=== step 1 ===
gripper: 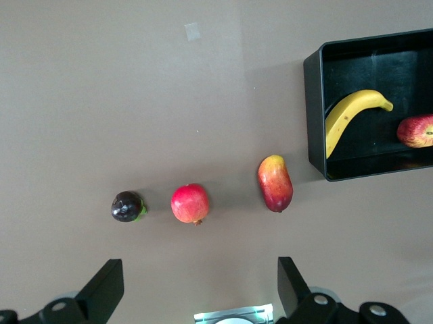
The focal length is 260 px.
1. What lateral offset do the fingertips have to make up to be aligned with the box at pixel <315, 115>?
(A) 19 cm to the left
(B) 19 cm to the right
B
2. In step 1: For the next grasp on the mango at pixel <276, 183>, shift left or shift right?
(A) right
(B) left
A
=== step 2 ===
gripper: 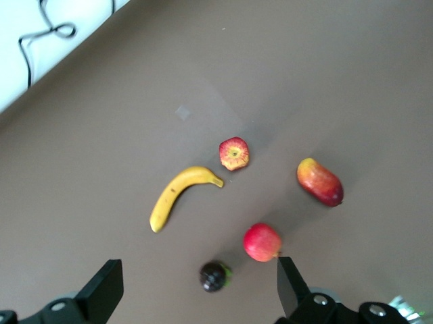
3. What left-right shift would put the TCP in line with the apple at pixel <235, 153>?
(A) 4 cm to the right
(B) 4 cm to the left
A
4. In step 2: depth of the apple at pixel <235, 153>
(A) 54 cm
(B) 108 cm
A
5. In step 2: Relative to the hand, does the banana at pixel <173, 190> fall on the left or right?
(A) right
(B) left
B
